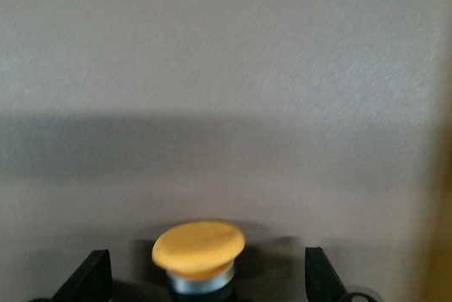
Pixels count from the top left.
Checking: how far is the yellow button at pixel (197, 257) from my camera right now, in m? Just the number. 0.131
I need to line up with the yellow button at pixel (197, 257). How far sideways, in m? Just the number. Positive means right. -0.002
